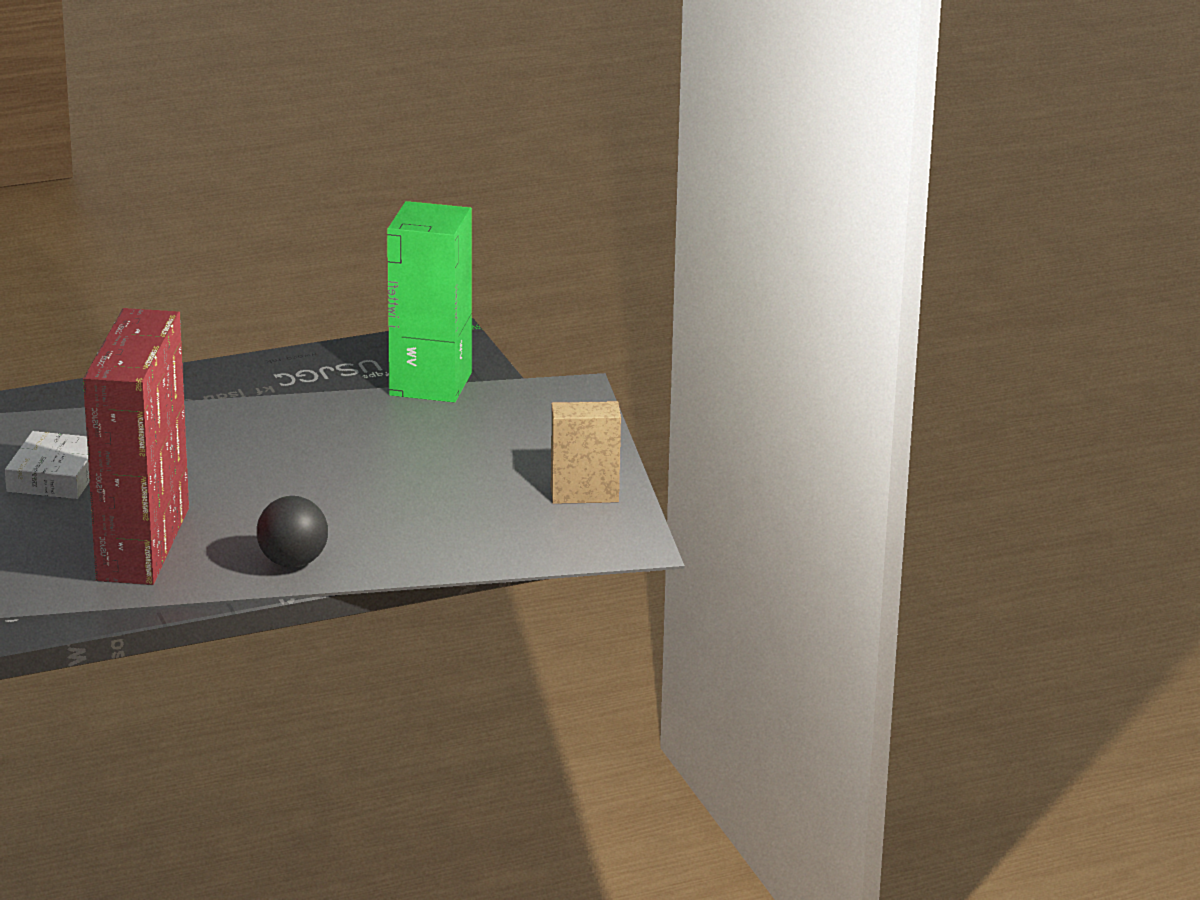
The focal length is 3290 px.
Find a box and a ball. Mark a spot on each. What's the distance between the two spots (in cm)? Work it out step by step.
Box: at (585, 452), depth ≈ 315.9 cm
Ball: at (292, 531), depth ≈ 302.5 cm
Gap in the image plane ≈ 27.8 cm
Depth gap = 315.9 - 302.5 = 13.4 cm
Distance = √(gap in the image plane² + depth gap²) = √(27.8² + 13.4²) = 30.9 cm
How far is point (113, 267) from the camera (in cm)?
512.3
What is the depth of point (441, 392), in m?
3.368
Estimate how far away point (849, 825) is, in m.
3.431
